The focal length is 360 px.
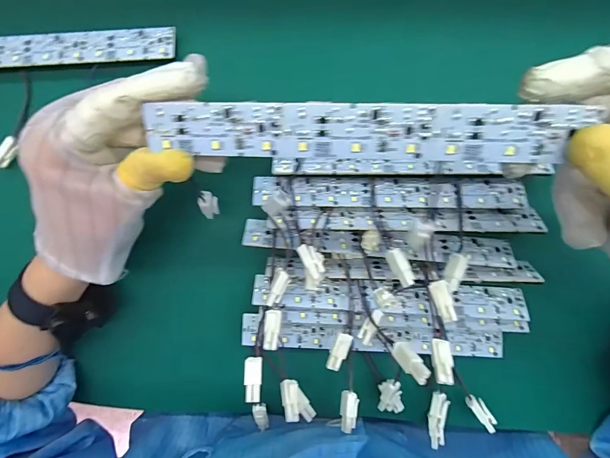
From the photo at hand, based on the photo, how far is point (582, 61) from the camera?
0.147 metres

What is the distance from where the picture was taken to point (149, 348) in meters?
0.326

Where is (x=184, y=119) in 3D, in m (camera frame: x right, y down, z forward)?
(-0.054, -0.049, 0.157)

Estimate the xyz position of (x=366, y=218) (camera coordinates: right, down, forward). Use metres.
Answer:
(0.043, -0.008, 0.261)

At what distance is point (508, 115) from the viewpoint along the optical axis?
15.2 centimetres

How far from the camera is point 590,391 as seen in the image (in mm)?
305

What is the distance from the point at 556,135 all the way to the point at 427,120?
0.052 meters

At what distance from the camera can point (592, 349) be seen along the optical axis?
307 mm

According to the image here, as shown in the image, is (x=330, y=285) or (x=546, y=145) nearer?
(x=546, y=145)

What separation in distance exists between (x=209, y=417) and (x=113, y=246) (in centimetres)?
20.9

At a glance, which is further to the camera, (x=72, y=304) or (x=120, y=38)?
(x=120, y=38)

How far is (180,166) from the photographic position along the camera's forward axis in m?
0.159

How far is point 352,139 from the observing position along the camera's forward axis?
0.160 m

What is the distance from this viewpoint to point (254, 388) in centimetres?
22.7

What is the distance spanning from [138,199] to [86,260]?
0.054 m

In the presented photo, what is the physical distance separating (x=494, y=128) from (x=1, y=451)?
0.347m

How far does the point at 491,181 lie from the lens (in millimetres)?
269

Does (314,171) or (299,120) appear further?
(314,171)

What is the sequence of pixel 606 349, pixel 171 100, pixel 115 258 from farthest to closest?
pixel 606 349
pixel 115 258
pixel 171 100

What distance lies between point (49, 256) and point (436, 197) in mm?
250

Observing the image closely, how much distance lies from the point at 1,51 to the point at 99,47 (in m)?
0.074

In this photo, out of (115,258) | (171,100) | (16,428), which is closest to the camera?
(171,100)

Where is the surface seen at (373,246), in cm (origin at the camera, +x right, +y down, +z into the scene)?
(4.6, 1.2, 25.0)
